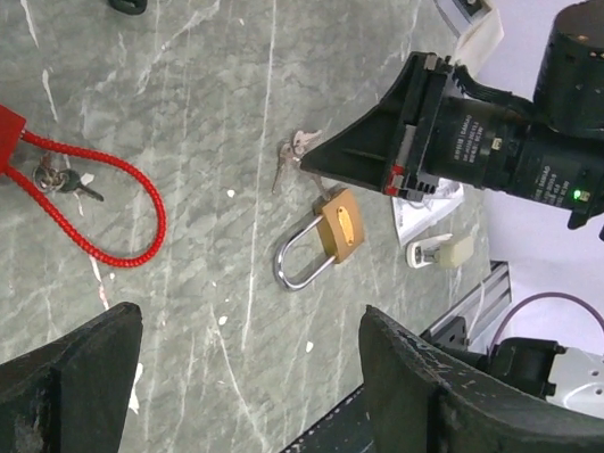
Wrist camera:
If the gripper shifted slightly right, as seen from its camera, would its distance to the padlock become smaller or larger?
Smaller
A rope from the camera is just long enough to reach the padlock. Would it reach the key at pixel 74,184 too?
Yes
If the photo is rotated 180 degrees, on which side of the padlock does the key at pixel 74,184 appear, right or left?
Right
